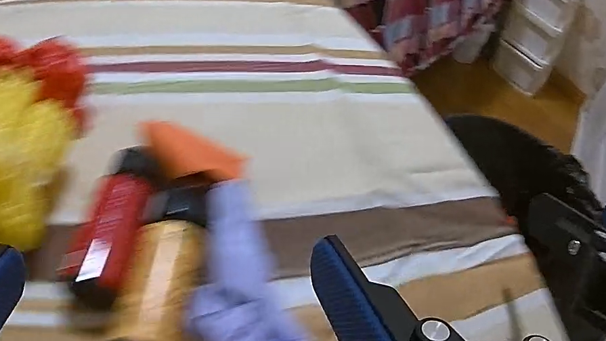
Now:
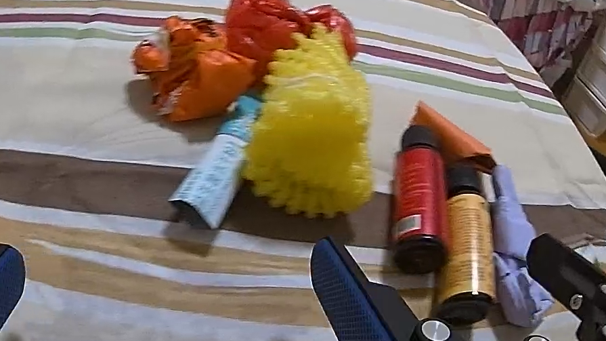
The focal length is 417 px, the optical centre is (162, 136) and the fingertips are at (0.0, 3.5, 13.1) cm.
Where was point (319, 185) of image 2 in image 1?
out of view
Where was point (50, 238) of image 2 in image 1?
out of view
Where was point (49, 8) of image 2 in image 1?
out of view
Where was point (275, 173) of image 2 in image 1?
out of view
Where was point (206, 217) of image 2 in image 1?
out of view
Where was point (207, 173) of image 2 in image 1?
out of view
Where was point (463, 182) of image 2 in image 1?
[169, 207]
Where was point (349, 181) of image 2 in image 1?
[3, 221]
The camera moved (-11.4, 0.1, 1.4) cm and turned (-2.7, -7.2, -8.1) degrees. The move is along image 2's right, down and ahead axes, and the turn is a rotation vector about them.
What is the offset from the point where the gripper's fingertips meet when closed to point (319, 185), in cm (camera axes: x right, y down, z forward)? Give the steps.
Match in image 1: out of view, so can't triangulate
Depth by eye: about 14.5 cm
Right of the camera: about 5.8 cm
Down from the camera: about 1.8 cm
Offset = (right, down, depth) - fingertips = (5.8, 1.8, 14.5) - (0.0, 3.5, 13.1) = (5.8, -1.7, 1.4) cm
Is that point where the fingertips would close? no
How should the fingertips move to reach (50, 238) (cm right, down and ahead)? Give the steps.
Match in image 1: out of view, so can't triangulate
Depth by eye: about 15.3 cm
Right of the camera: about -4.3 cm
Down from the camera: about 3.9 cm
Offset = (right, down, depth) - fingertips = (-4.3, 3.9, 15.3) - (0.0, 3.5, 13.1) = (-4.3, 0.4, 2.2) cm
Is that point where the fingertips would close? no
